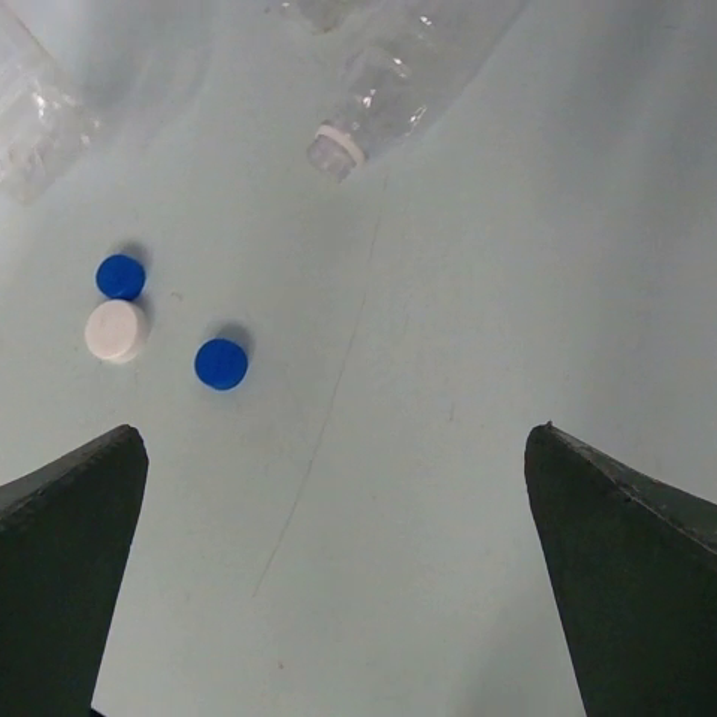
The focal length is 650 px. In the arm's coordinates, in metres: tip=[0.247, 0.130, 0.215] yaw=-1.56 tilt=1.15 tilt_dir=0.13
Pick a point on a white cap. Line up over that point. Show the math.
White cap: pixel (115, 330)
Spot straight below the gripper: (444, 486)
Offset right in the picture ≈ -0.200 m
Offset up in the picture ≈ 0.101 m
Picture right, in the arm's axes = (cos(yaw), sin(yaw)) = (cos(-1.56), sin(-1.56)) = (0.011, -1.000)
Picture up, in the arm's axes = (-sin(yaw), cos(yaw)) = (1.000, 0.011)
Move = offset right · picture right + offset up · picture up = -0.200 · (0.011, -1.000) + 0.101 · (1.000, 0.011) = (0.099, 0.201) m
New position = tip + move = (0.247, 0.130) + (0.099, 0.201) = (0.346, 0.331) m
Length of the move = √(0.099² + 0.201²) = 0.224 m
Lined up before the move (within 0.02 m)? 0.224 ≥ 0.02, so no
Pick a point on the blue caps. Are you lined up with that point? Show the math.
Blue caps: pixel (120, 277)
Spot straight below the gripper: (444, 486)
Offset right in the picture ≈ -0.199 m
Offset up in the picture ≈ 0.137 m
Picture right, in the arm's axes = (cos(yaw), sin(yaw)) = (cos(-1.56), sin(-1.56)) = (0.011, -1.000)
Picture up, in the arm's axes = (-sin(yaw), cos(yaw)) = (1.000, 0.011)
Move = offset right · picture right + offset up · picture up = -0.199 · (0.011, -1.000) + 0.137 · (1.000, 0.011) = (0.135, 0.201) m
New position = tip + move = (0.247, 0.130) + (0.135, 0.201) = (0.382, 0.331) m
Length of the move = √(0.135² + 0.201²) = 0.242 m
Lined up (within 0.02 m)? 0.242 ≥ 0.02, so no
